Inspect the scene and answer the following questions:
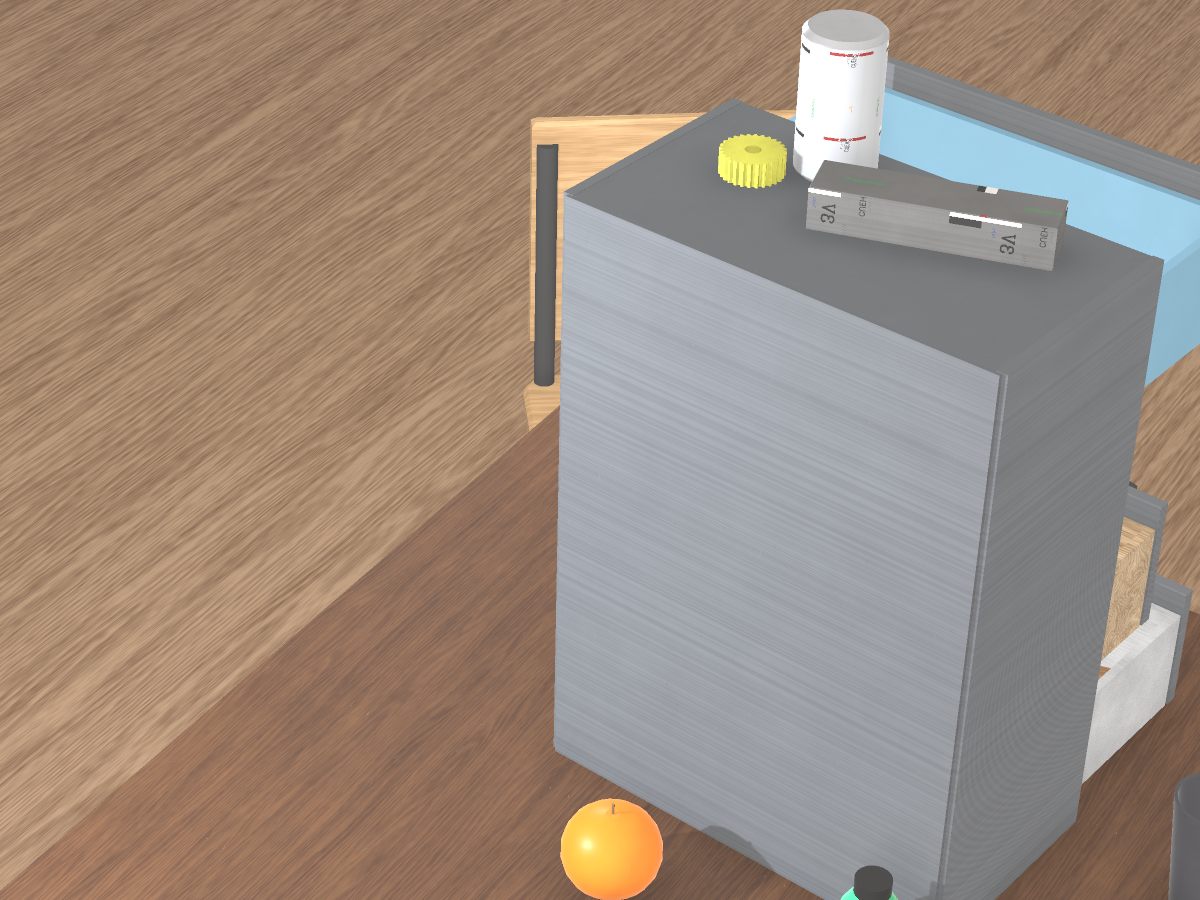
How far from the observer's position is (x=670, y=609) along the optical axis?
2.214 metres

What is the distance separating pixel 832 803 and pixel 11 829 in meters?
1.746

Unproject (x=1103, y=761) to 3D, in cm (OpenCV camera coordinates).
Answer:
(43.7, 27.0, 237.9)

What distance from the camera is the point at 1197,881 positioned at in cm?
220.6

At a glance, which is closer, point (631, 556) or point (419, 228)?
point (631, 556)

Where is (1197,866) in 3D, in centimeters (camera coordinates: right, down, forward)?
(47.9, 33.4, 219.6)

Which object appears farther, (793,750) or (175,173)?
(175,173)

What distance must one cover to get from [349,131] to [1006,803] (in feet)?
11.038

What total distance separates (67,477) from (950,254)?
8.345 feet

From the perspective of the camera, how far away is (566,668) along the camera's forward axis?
7.657 ft

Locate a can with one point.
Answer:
(840, 90)

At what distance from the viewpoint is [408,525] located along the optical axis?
4.227 meters

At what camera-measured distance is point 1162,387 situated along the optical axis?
4.614 meters

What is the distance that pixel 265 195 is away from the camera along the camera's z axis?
5102 mm

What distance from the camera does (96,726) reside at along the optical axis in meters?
3.807

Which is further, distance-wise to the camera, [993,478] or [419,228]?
[419,228]

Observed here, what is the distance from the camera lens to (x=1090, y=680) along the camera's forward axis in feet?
7.326

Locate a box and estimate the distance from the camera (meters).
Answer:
(937, 215), 2.014 meters

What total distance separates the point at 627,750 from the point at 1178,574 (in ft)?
6.663
